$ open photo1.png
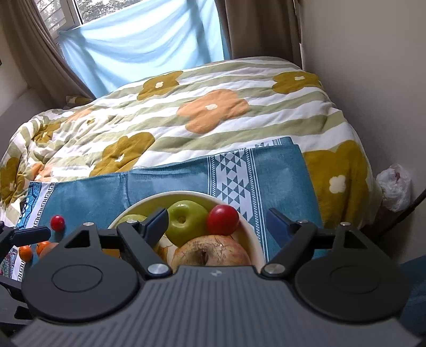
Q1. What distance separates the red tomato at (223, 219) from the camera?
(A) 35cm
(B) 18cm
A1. (B) 18cm

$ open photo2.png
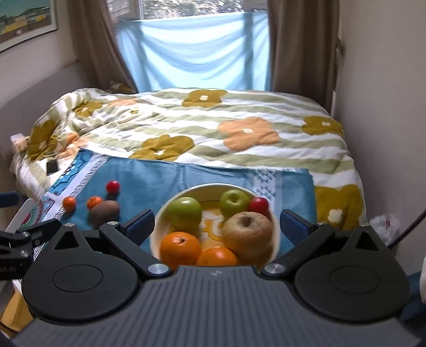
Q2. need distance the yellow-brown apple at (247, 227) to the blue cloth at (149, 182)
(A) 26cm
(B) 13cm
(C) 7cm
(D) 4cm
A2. (A) 26cm

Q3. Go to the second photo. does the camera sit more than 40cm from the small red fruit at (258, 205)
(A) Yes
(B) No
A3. (B) No

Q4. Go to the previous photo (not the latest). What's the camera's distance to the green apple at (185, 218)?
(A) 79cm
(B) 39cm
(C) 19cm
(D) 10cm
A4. (C) 19cm

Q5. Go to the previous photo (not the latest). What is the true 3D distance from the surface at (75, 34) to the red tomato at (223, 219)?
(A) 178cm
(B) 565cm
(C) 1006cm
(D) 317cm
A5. (A) 178cm

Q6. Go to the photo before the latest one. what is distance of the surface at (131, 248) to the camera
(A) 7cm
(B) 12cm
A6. (A) 7cm

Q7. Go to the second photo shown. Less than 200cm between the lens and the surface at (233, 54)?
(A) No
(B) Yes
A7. (B) Yes

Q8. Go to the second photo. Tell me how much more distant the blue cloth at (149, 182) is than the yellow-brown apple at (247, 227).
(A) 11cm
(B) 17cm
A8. (B) 17cm

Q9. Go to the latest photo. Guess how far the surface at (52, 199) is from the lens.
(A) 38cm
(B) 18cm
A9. (A) 38cm

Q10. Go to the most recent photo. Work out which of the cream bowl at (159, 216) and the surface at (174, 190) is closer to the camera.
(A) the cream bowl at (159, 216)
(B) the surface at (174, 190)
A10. (A) the cream bowl at (159, 216)

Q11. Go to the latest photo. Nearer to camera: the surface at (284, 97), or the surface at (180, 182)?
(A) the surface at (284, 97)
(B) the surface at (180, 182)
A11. (B) the surface at (180, 182)

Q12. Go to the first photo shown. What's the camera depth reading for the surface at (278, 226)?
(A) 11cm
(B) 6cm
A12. (A) 11cm

